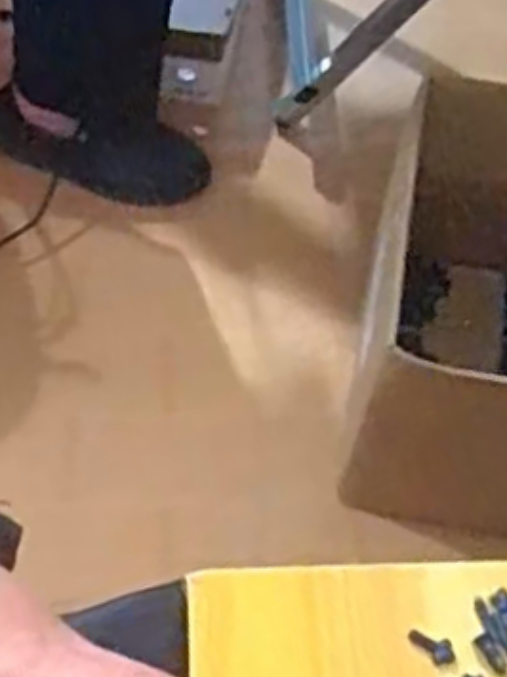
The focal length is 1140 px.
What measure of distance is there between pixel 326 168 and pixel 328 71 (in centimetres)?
10.8

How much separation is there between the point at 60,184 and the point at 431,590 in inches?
32.02

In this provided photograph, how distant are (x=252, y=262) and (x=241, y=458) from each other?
0.667ft

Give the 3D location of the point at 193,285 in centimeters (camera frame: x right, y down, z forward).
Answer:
(-5.8, -5.3, 111.1)

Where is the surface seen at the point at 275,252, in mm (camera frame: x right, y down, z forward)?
(22, -88, 1156)

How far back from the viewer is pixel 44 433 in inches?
41.63

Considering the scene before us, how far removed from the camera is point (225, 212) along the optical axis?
118.6cm

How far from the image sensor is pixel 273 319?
3.626ft

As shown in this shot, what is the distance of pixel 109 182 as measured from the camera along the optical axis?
118.7 cm

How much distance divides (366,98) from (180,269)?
0.282 meters

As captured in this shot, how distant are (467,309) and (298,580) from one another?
2.271 feet

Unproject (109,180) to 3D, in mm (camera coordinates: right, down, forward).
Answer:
(-150, -166, 1186)

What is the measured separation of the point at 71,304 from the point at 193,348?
126mm

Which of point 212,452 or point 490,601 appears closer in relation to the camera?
point 490,601

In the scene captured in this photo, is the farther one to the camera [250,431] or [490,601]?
[250,431]

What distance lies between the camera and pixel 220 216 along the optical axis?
117.9 cm

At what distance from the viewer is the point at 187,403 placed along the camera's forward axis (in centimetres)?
106.9

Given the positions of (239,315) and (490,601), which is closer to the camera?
(490,601)

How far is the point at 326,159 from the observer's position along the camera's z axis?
121.9cm

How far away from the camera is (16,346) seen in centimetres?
106.8

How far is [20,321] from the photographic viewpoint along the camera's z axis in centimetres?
108.1
